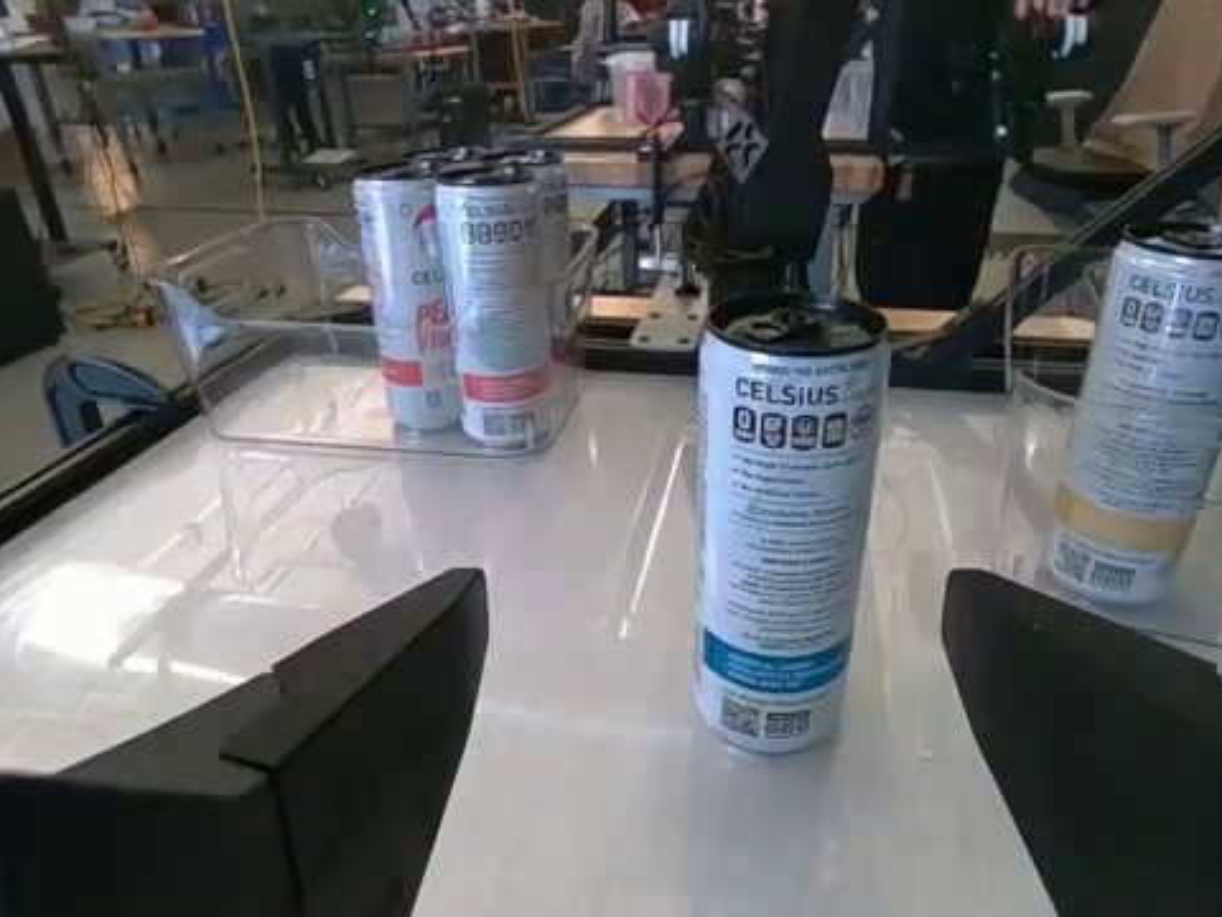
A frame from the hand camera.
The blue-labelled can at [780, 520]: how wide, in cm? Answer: 5.3
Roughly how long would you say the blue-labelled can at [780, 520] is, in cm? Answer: 16.1
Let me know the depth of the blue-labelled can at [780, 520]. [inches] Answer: 9.9
